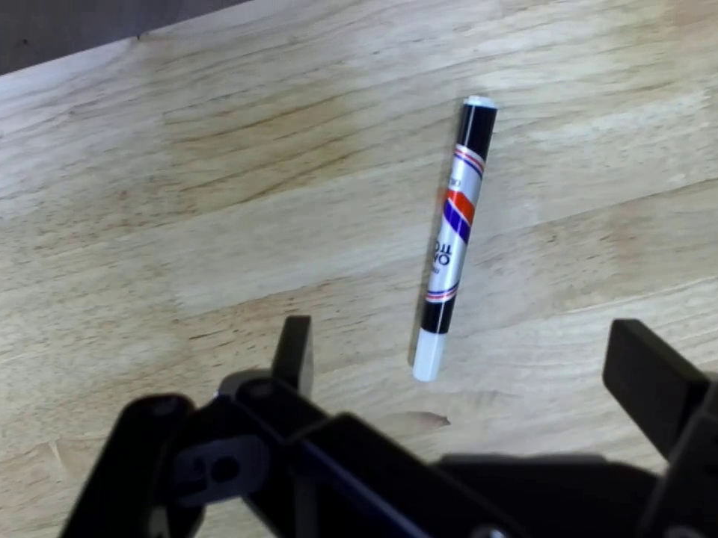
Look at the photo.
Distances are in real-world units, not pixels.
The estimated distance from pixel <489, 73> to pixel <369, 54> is 6 centimetres.
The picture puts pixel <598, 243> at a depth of 29 centimetres.
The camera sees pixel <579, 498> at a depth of 9 centimetres.
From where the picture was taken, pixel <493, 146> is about 27 centimetres away.
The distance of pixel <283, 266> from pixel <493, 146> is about 12 centimetres.
